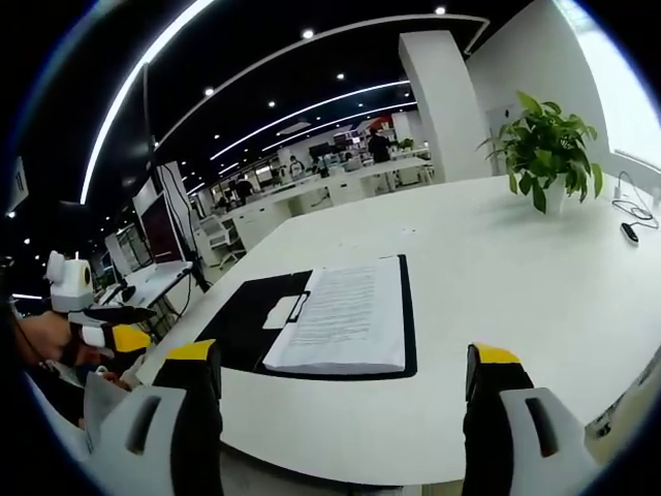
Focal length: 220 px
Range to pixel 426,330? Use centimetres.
approx. 28.9 centimetres

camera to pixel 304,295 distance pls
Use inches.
approx. 18.2 inches

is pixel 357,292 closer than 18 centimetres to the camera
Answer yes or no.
no

